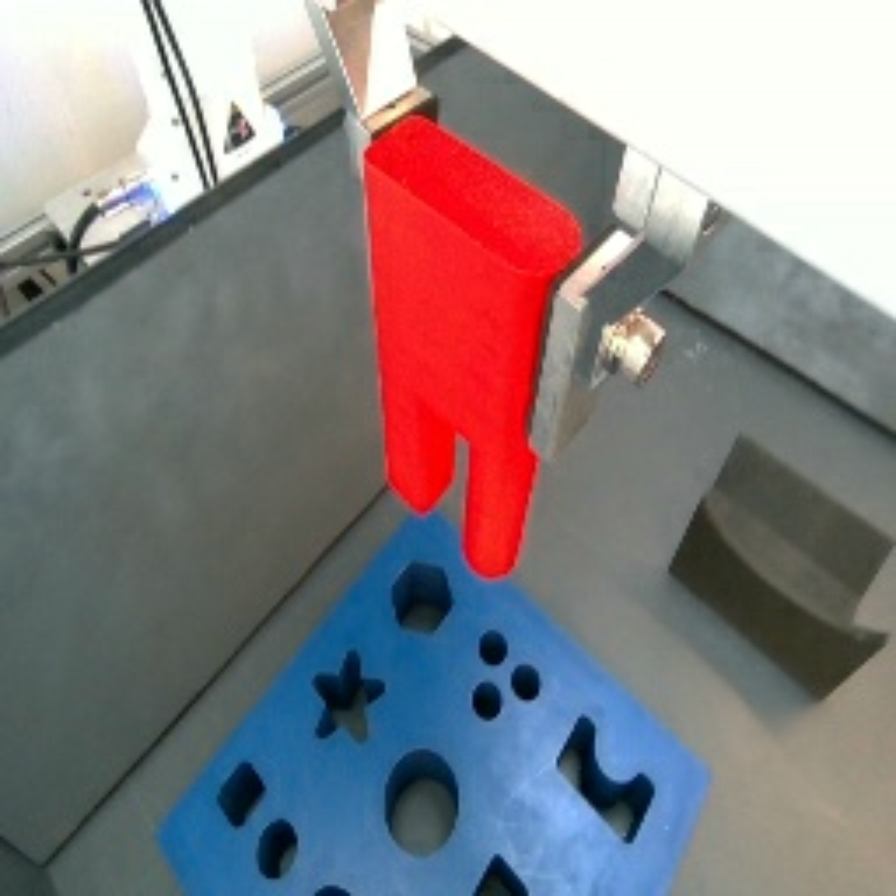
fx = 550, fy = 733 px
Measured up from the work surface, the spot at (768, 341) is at 1.7 cm.
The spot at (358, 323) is 8.4 cm above the work surface.
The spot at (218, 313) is 13.1 cm above the work surface.
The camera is 38.7 cm above the work surface.
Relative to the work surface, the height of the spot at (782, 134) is 35.5 cm.
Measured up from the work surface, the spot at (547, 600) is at 0.0 cm.
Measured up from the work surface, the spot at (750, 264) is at 4.8 cm.
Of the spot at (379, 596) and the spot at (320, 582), the spot at (320, 582) is lower.
